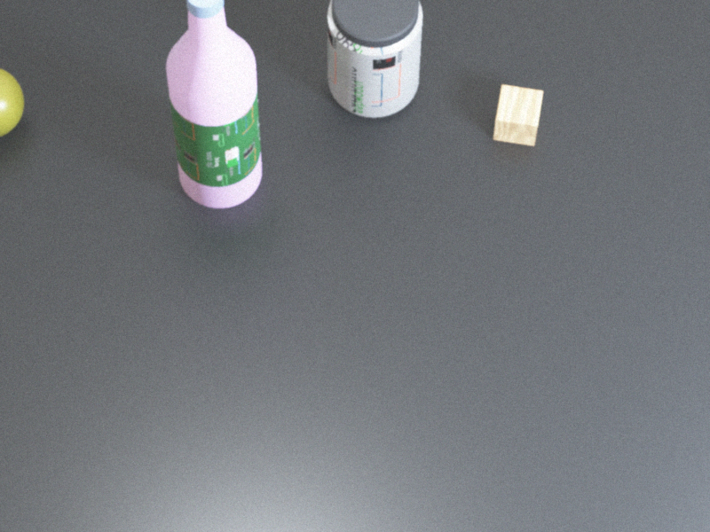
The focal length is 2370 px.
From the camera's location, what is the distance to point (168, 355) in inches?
82.85

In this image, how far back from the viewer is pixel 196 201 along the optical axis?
2.173 m

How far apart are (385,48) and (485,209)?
181 millimetres

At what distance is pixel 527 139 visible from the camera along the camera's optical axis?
7.196 feet

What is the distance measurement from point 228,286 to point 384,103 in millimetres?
226

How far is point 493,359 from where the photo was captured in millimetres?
2105

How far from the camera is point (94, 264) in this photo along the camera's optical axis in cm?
214.4

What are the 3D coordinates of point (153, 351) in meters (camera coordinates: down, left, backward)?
(0.076, 0.178, -2.106)

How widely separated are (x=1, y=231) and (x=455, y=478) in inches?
18.64

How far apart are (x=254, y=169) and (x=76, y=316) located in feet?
0.679

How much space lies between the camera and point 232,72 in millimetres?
1992

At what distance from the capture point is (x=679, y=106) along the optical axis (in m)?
2.222

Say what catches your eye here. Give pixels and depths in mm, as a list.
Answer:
- block (517,114): 2173 mm

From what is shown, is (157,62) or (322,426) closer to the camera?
(322,426)

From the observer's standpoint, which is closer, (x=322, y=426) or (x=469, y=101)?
(x=322, y=426)

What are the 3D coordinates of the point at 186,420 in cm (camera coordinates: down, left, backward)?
(13.5, 14.7, -207.6)

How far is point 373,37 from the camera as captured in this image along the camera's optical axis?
2096 mm
